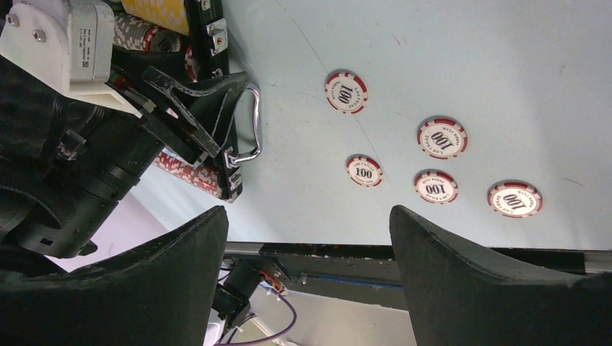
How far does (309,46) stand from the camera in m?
0.266

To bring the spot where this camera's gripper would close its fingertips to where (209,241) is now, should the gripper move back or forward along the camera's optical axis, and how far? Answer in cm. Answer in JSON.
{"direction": "back", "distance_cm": 2.7}

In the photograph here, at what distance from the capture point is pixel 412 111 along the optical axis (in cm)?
26.0

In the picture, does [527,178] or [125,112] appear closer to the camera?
[125,112]

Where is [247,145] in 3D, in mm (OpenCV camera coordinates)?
(-79, -36, 402)

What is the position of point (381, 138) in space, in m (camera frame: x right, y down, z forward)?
(0.069, -0.034, 0.294)

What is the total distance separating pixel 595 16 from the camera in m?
0.171

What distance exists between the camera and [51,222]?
0.672ft

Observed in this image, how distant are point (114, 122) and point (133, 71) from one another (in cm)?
4.0

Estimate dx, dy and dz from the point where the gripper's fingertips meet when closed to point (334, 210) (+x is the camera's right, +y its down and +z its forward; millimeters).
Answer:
(34, 29, 253)

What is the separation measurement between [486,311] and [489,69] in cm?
19.7

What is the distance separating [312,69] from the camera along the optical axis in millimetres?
280

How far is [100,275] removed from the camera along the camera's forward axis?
0.070 meters

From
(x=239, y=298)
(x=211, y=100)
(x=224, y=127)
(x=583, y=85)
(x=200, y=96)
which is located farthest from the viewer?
(x=239, y=298)

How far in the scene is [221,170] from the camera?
399mm

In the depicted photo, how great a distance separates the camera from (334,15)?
0.783ft

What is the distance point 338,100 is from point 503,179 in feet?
0.515

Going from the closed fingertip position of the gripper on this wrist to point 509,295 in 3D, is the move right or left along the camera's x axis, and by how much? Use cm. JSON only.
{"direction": "right", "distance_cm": 3.9}

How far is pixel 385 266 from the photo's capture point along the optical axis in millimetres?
430

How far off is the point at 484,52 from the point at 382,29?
0.072m

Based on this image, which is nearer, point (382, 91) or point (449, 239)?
point (449, 239)

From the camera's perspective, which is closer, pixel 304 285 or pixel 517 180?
pixel 517 180

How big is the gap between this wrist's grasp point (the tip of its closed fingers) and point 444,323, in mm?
77

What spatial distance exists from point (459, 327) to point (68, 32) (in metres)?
0.209

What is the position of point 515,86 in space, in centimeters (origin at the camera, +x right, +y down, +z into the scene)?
(14.2, -6.0, 21.1)

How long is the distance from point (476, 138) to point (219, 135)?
224mm

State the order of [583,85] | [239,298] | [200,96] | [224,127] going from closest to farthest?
1. [583,85]
2. [200,96]
3. [224,127]
4. [239,298]
